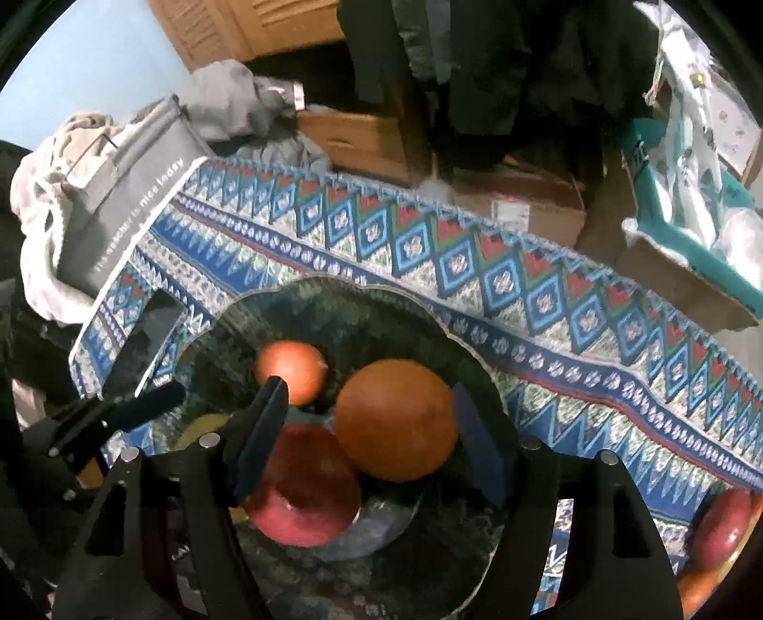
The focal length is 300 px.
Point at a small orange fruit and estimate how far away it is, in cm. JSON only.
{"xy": [290, 371], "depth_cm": 17.7}
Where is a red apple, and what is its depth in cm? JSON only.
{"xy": [305, 487], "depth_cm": 12.1}
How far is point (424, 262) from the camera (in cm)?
21.6
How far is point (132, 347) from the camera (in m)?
0.258
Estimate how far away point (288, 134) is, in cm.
68.0
